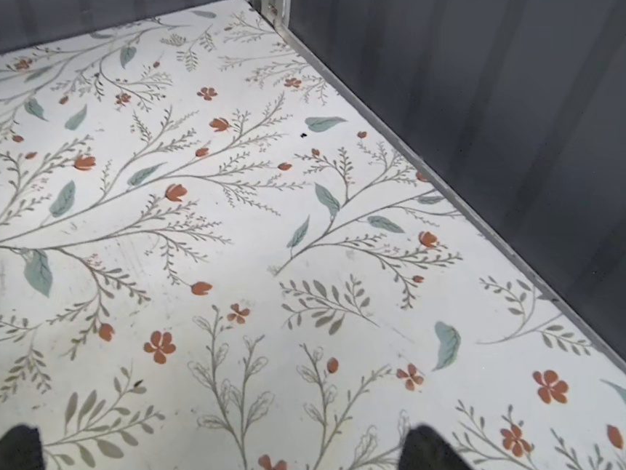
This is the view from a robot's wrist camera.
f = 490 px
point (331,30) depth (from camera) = 48.4 centimeters.
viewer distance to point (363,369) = 26.8 centimeters.
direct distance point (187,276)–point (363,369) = 10.8 centimeters.
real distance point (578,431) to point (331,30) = 36.5 centimeters.
